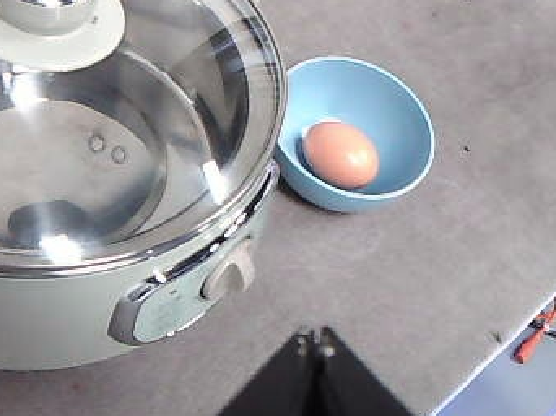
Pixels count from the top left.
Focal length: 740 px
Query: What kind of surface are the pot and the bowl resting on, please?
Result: A greyish-brown tabletop or counter
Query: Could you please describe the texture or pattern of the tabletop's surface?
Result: Mottled, with small dark specks
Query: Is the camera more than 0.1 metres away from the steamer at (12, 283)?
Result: Yep
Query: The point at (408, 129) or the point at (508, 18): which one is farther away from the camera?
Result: point at (508, 18)
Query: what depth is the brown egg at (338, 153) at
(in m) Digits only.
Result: 0.497
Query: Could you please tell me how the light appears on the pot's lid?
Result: Bright white reflections shine on the clear lid.
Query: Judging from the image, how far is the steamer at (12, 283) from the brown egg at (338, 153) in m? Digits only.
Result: 0.246
